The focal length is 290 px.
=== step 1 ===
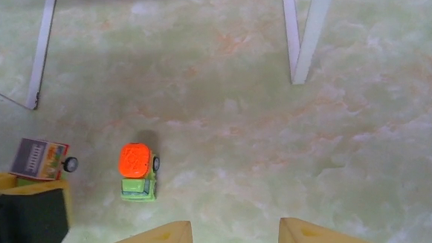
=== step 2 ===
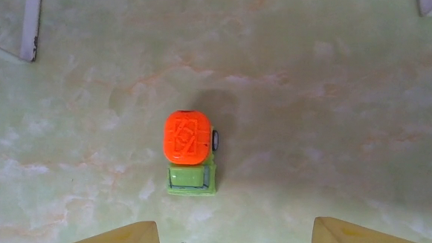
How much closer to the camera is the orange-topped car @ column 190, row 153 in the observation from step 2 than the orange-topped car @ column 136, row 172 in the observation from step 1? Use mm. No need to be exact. 89 mm
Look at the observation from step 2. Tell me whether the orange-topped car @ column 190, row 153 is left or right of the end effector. Left
